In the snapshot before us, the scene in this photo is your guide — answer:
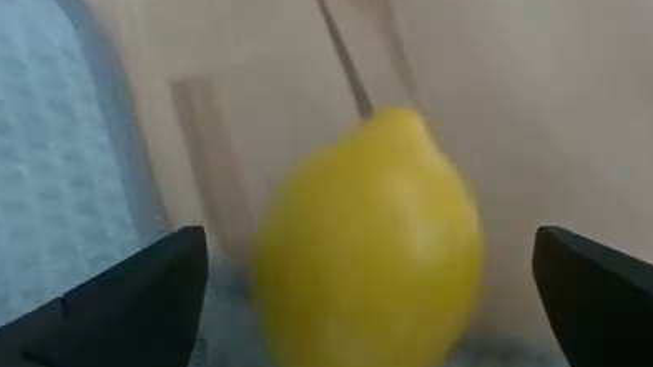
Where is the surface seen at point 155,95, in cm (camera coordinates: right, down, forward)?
(-4.4, -2.3, 13.8)

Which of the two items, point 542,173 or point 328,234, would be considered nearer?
point 328,234

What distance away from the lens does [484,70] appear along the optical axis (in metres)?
0.134

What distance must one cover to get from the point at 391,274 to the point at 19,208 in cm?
8.4

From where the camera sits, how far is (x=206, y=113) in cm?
13.7

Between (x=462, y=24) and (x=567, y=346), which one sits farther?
(x=462, y=24)

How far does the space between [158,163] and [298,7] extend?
0.177 ft

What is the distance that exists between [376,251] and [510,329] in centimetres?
4.8

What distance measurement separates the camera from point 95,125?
130mm

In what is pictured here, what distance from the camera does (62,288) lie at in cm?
11.7

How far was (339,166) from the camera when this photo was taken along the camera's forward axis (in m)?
0.099

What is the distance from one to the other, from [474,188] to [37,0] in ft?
0.396

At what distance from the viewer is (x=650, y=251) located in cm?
12.2

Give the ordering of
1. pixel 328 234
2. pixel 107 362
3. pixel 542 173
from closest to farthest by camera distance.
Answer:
pixel 107 362 → pixel 328 234 → pixel 542 173

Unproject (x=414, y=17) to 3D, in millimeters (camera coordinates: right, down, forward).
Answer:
(23, -43, 138)

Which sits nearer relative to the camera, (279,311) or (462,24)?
(279,311)

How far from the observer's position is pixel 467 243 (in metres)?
0.097

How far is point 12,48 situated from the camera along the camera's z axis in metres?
0.129

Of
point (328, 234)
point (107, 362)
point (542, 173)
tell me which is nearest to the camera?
point (107, 362)

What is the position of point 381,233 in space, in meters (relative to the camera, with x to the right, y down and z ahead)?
(0.009, 0.008, 0.092)

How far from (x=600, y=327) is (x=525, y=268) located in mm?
37

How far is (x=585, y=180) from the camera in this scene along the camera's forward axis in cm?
12.7
